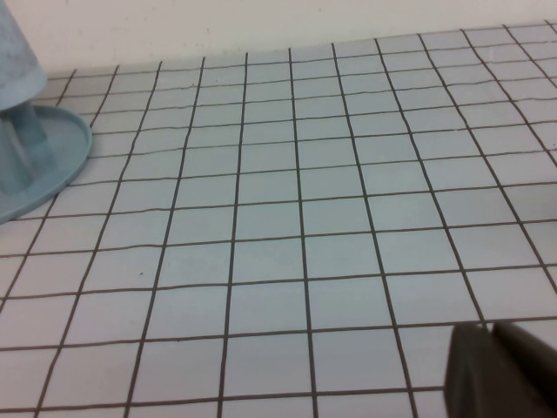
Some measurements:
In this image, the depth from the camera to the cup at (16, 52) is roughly 0.363 meters.
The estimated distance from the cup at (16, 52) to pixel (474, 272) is 0.329 meters.
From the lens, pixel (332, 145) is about 0.397 meters away.
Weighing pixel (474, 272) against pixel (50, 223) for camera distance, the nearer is pixel (474, 272).
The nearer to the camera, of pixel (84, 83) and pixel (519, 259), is pixel (519, 259).
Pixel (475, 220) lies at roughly 0.327 meters from the camera.
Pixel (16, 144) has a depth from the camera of 0.416 meters.
